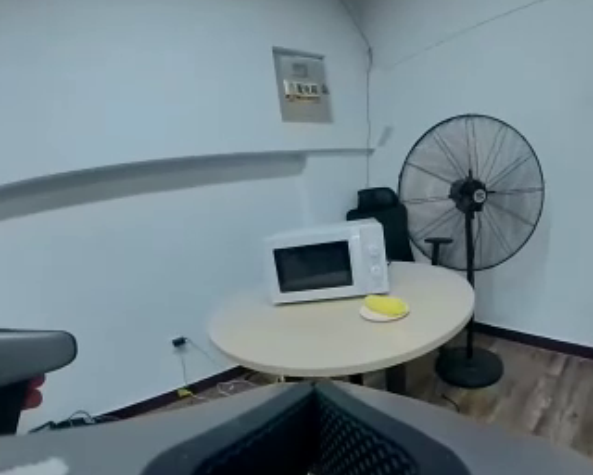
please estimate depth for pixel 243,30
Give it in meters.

From where the picture was taken, pixel 243,30 is about 1.65 m away.

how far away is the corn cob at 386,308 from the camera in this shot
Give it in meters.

From the viewpoint of this photo, the corn cob at 386,308 is 0.79 m away.

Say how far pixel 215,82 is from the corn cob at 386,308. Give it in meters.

The distance from pixel 215,82 to the corn cob at 386,308 is 1.61 m.

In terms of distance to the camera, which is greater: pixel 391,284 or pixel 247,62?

Looking at pixel 391,284 and pixel 247,62, the one further back is pixel 247,62.

